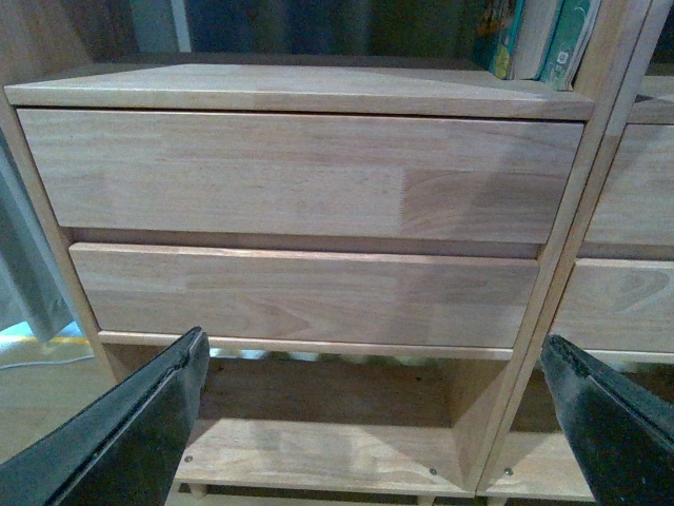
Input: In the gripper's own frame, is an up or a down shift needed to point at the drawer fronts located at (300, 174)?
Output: down
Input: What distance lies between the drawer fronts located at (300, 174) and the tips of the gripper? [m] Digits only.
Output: 0.343
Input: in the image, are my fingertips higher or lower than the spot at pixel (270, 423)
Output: higher
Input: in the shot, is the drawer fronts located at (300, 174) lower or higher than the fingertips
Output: higher
